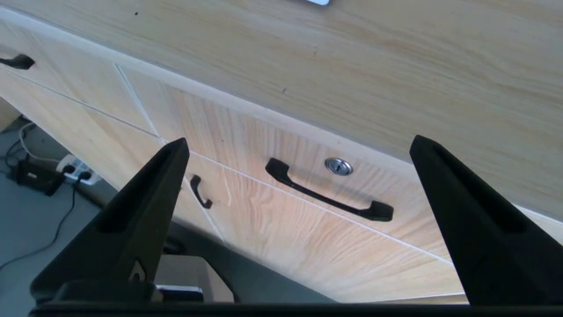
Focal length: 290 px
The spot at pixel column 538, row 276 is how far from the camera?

In this image, the depth of the spot at pixel column 538, row 276 is roughly 6.4 cm.

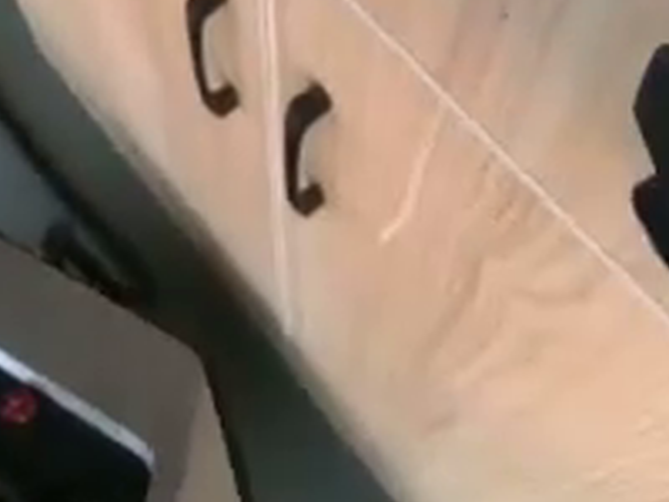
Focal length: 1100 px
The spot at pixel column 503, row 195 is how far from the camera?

In this image, the depth of the spot at pixel column 503, row 195 is roughly 39.1 cm.

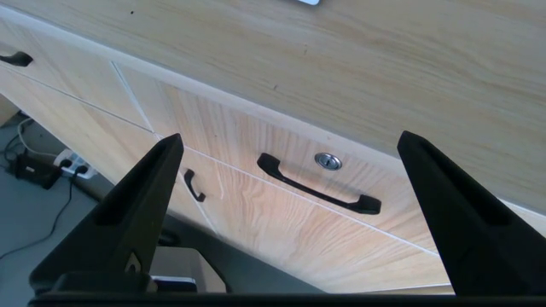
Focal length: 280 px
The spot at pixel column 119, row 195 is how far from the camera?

In this image, the depth of the spot at pixel column 119, row 195 is roughly 8.3 cm.

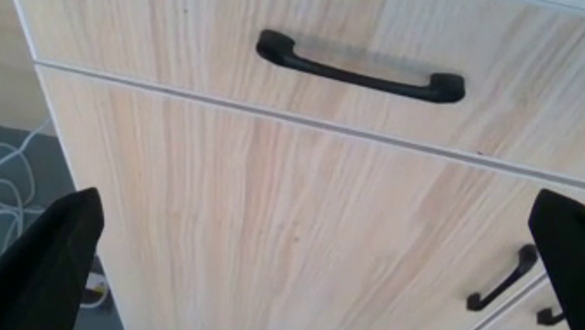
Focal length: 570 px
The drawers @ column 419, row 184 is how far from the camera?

In this image, the depth of the drawers @ column 419, row 184 is roughly 42.5 cm.

